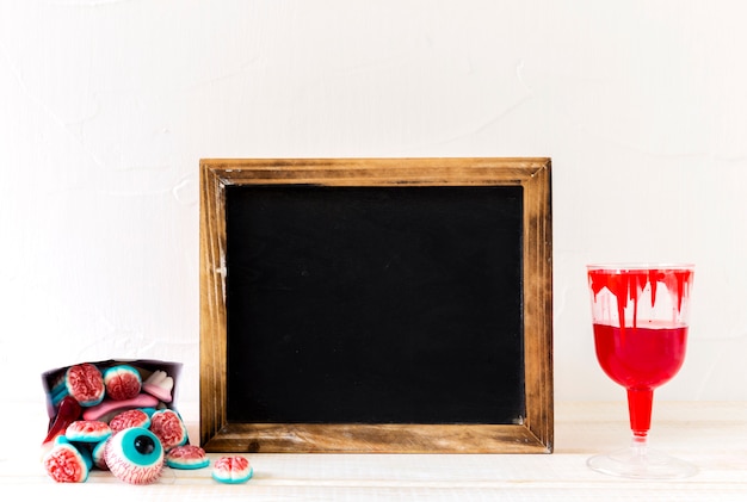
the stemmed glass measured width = 6 centimeters
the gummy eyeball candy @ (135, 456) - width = 4 centimeters
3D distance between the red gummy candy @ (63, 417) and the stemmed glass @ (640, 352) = 38 centimeters
